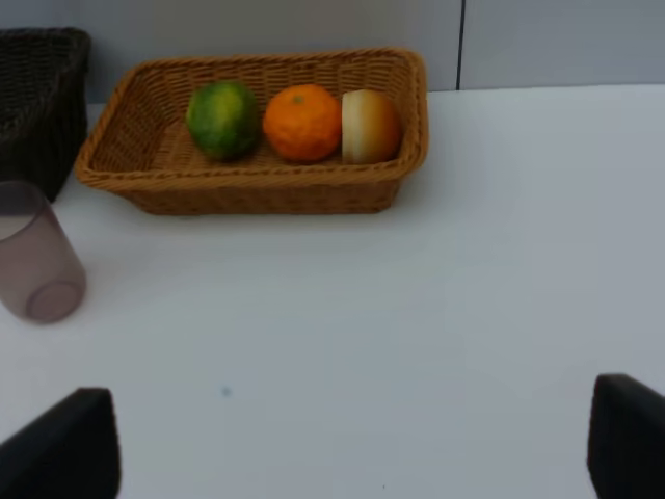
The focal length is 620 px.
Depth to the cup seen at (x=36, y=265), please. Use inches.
16 inches from the camera.
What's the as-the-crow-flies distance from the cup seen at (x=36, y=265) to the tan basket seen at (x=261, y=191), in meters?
Approximately 0.16 meters.
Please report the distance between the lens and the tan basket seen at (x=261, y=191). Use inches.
The camera is 18 inches from the tan basket seen at (x=261, y=191).
